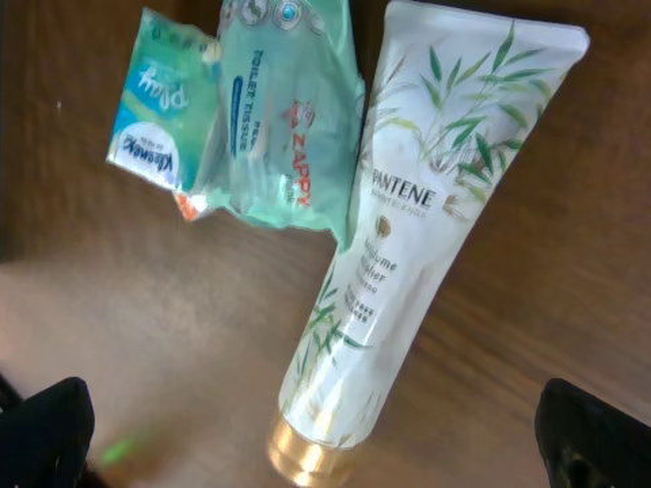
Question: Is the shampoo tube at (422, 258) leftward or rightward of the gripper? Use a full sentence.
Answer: The shampoo tube at (422, 258) lies to the gripper's right.

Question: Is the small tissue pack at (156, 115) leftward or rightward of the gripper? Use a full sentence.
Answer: The small tissue pack at (156, 115) lies to the gripper's left.

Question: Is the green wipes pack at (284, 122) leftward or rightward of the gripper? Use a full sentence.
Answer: The green wipes pack at (284, 122) lies to the gripper's left.

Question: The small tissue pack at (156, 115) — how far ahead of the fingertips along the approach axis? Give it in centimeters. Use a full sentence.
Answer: Measured along the approach axis, the fingertips are short of the small tissue pack at (156, 115) by 14.3 cm.

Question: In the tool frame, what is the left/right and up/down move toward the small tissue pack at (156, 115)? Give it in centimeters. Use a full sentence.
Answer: Aligning the claw with the small tissue pack at (156, 115) in gripper coordinates takes 7.3 cm left and 3.9 cm up.

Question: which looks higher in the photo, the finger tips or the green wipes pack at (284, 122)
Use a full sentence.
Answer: In the photo, the green wipes pack at (284, 122) appears higher than the finger tips.

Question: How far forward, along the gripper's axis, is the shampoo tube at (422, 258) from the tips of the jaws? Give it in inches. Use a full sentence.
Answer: In the pointing direction, the distance still to close between the jaws and the shampoo tube at (422, 258) is 3.1 in.

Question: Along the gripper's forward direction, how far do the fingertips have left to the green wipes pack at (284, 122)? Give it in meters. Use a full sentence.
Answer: Along the gripper's pointing direction, the green wipes pack at (284, 122) lies ahead of the fingertips by 0.112 m.

